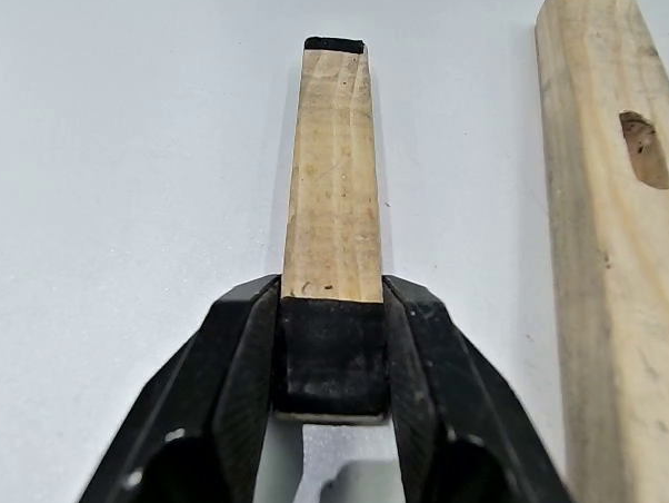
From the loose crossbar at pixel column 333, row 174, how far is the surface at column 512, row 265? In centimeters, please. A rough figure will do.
Somewhere around 7 centimeters.

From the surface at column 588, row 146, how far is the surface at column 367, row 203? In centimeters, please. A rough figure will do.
Somewhere around 8 centimeters.

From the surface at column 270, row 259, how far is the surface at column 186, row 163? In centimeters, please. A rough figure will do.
Somewhere around 5 centimeters.

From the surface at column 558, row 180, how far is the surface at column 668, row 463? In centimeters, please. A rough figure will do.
Somewhere around 9 centimeters.

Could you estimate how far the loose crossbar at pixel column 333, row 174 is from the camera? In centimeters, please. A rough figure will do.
I'd say 11 centimeters.

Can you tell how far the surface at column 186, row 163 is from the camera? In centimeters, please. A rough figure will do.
I'd say 12 centimeters.

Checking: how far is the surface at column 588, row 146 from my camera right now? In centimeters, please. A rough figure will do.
11 centimeters from the camera.

